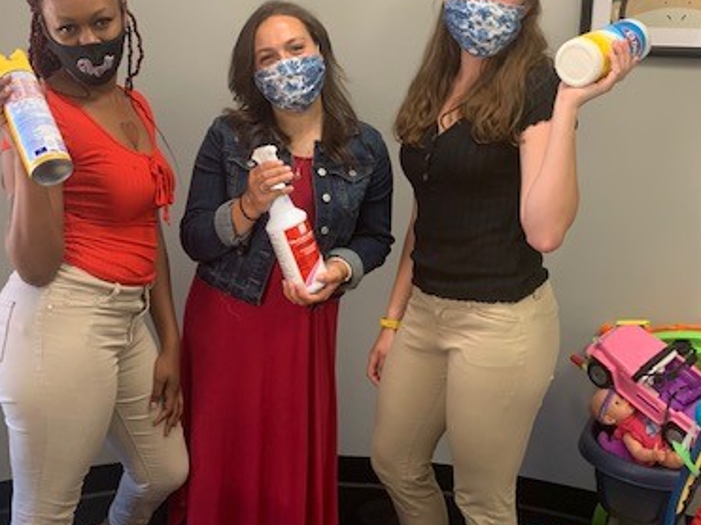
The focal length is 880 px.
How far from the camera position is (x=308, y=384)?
1.81 metres

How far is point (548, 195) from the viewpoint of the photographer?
149 cm

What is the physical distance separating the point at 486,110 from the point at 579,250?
861 millimetres

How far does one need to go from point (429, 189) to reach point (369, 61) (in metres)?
0.74

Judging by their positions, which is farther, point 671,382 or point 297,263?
point 671,382

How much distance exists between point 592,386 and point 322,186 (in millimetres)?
1107

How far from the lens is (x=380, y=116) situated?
92.9 inches

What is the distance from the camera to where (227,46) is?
7.61ft

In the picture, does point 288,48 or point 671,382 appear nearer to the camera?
point 288,48

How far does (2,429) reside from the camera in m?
2.35

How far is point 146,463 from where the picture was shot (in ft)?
6.01

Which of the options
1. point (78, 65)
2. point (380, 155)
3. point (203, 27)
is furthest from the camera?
point (203, 27)

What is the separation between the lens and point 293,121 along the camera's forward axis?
5.65ft

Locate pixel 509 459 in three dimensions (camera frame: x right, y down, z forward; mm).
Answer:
(304, 380, 1749)

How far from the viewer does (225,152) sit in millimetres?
1723

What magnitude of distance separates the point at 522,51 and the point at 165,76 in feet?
3.52

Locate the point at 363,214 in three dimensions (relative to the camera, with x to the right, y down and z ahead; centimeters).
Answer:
(3, -10, 182)

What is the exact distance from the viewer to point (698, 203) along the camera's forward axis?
2176mm

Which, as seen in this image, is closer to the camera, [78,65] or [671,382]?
[78,65]

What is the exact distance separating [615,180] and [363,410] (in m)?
0.98

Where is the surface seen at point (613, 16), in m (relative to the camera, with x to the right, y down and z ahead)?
(0.62, -0.58, 2.10)

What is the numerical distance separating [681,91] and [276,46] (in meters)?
1.04

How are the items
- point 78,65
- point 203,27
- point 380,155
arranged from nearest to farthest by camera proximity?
point 78,65 → point 380,155 → point 203,27
